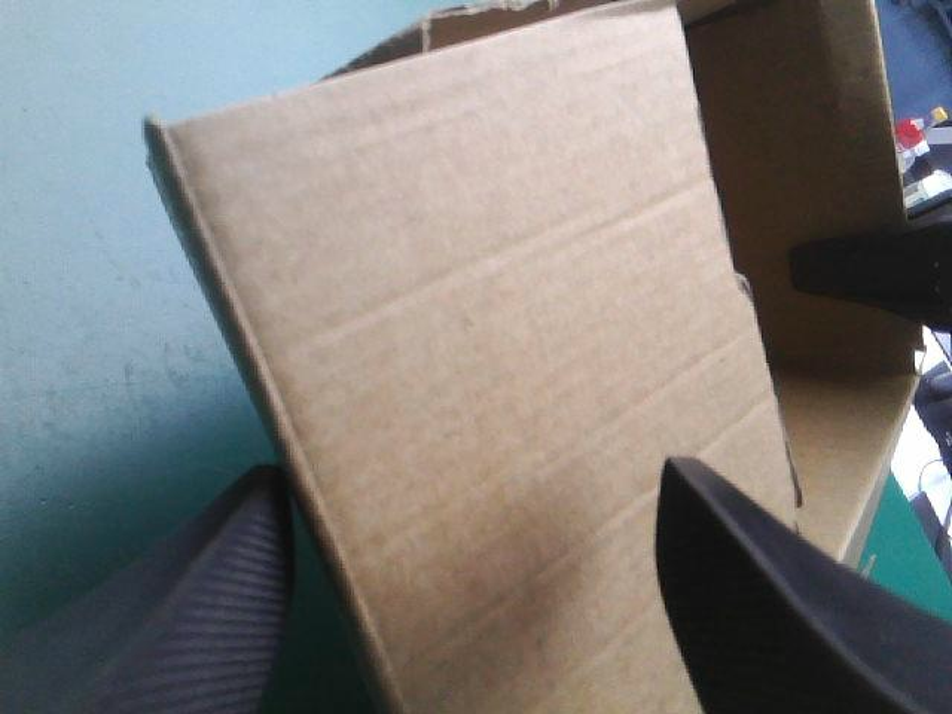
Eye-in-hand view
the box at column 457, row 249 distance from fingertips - 43 millimeters
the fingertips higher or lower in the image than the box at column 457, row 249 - lower
